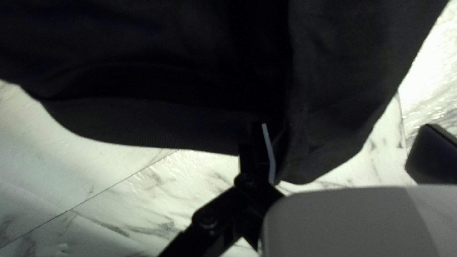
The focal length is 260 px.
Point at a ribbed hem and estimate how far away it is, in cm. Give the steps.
Position in the image: (157, 126)
Endpoints: (151, 147), (156, 100)
Size in the image = √((156 - 151)² + (147 - 100)²) = 47 px
Real size ≈ 2.6 cm
Depth = focal length · real size / size in the image = 260 · 2.6 / 47 = 14.4 cm
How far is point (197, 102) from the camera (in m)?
0.141
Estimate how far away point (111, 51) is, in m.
0.127
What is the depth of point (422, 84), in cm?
20.1
